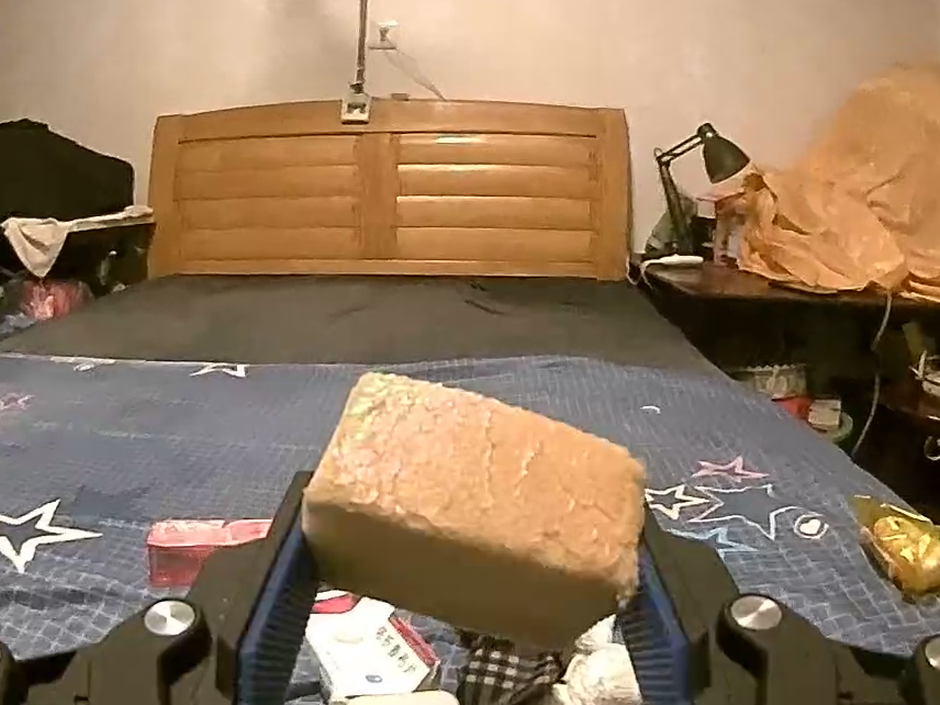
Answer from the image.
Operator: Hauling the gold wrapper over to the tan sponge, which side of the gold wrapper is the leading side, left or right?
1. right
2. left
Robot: 2
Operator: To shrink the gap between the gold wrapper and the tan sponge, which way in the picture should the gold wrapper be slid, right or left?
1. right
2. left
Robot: 2
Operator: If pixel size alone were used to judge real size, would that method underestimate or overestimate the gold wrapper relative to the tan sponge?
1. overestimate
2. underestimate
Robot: 2
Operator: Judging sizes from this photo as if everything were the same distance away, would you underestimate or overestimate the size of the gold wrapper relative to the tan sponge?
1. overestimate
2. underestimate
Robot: 2
